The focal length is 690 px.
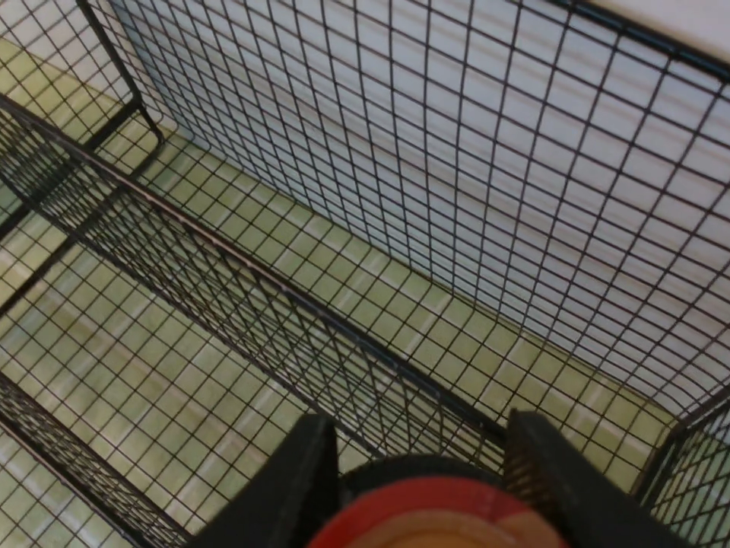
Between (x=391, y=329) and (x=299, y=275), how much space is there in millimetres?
67

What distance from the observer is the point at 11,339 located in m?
0.408

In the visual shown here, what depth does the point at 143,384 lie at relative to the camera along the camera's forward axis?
1.298 feet

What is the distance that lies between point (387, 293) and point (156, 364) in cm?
13.9

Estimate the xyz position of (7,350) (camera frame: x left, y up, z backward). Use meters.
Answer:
(0.206, -0.044, -0.405)

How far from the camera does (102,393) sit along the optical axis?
394mm

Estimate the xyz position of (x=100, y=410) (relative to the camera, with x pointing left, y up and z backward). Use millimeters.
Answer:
(148, -76, -391)

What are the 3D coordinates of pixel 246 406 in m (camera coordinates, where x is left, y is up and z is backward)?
(0.065, -0.073, -0.382)

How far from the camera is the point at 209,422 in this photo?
37.9 centimetres

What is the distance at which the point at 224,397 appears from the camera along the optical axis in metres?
0.384

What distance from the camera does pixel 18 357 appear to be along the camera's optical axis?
1.324ft

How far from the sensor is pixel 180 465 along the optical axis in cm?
37.4

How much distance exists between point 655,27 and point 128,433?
12.95 inches

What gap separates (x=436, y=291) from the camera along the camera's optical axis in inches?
16.31

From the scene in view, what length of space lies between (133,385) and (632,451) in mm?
277

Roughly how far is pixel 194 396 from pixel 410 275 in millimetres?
143

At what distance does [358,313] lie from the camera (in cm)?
40.5
